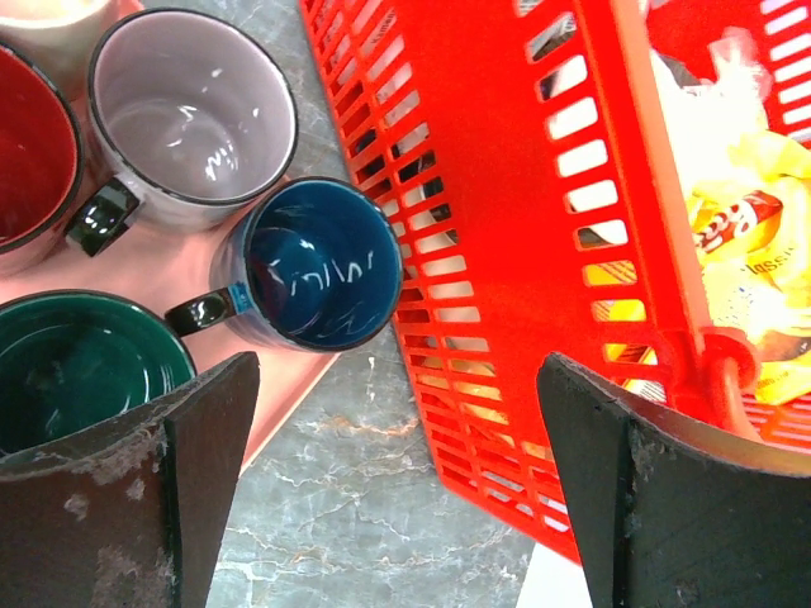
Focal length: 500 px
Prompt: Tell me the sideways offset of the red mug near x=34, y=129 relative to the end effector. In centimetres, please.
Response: left: 16.0 centimetres

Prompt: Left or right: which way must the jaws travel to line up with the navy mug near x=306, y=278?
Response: left

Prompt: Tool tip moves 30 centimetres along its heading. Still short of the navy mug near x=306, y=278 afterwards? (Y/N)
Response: N

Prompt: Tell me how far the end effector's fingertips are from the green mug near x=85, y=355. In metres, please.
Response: roughly 0.187 metres

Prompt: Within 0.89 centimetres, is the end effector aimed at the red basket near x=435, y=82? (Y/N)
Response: N

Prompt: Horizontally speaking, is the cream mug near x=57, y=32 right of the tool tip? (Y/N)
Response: N

